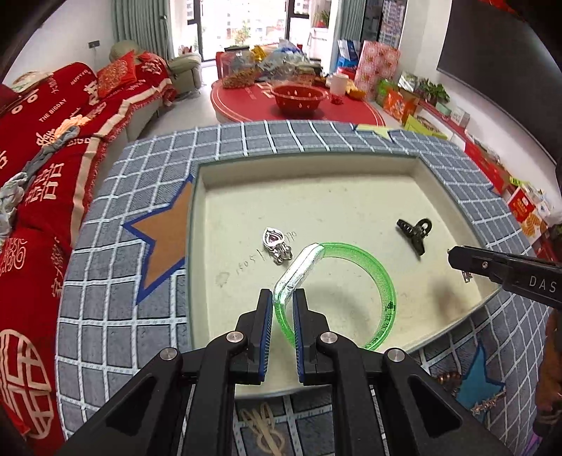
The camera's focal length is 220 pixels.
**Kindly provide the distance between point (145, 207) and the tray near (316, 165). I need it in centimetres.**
20.6

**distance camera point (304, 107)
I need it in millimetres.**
576

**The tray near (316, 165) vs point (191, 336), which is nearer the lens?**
point (191, 336)

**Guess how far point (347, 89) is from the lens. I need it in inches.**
30.9

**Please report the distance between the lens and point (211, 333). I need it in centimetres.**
14.6

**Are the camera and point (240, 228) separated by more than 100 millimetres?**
yes

